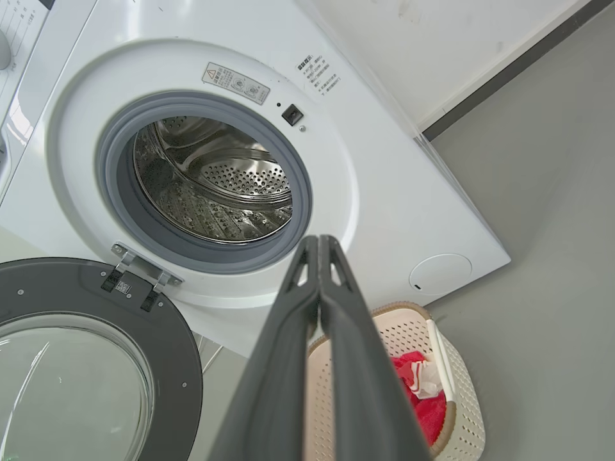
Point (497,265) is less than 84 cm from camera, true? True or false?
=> true
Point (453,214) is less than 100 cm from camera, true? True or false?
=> true
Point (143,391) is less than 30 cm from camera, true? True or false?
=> false
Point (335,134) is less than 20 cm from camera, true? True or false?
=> false
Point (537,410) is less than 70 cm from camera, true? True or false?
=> true
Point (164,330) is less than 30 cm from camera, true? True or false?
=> false
